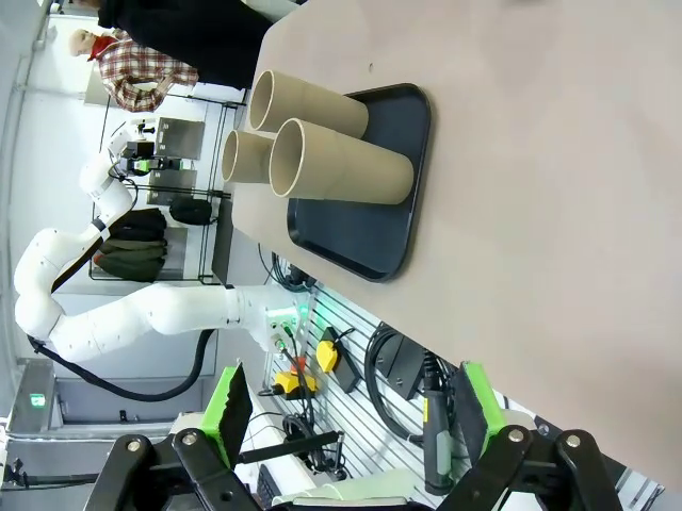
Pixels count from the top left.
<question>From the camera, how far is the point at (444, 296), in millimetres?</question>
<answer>about 417 mm</answer>
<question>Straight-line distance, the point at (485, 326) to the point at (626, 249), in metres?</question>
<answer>about 0.163 m</answer>
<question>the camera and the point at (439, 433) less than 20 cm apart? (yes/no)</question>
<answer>no</answer>
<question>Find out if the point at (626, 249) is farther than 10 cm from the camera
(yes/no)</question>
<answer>yes</answer>
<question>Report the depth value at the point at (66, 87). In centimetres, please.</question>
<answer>about 299.3 cm</answer>
